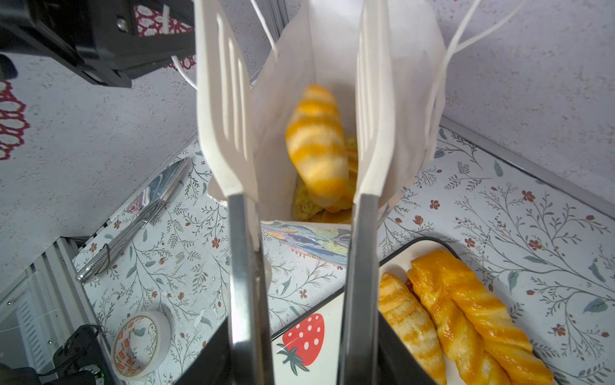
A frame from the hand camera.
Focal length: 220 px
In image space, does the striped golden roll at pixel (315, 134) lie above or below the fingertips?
above
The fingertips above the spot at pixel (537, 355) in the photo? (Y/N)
Y
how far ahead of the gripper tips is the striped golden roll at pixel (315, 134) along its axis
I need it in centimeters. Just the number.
11.3
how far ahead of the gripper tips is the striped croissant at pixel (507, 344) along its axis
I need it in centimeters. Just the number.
9.9
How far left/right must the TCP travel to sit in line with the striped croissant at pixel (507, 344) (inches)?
right by 9.9
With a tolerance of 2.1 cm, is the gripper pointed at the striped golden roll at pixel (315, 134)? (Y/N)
N
